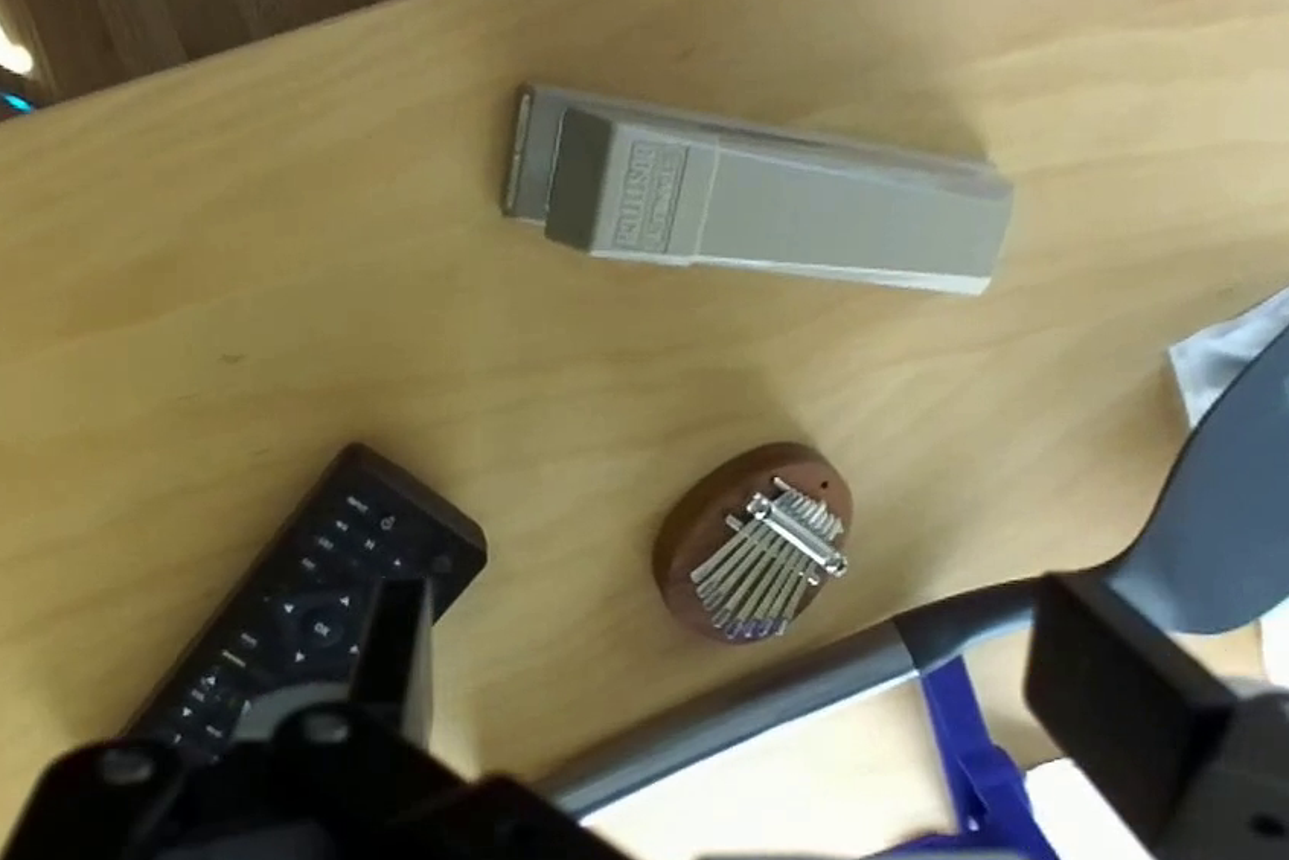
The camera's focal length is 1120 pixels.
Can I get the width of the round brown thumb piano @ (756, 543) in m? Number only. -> 0.069
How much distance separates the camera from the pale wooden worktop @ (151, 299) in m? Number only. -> 0.325
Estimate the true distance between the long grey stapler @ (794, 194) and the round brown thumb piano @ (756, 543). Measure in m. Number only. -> 0.116
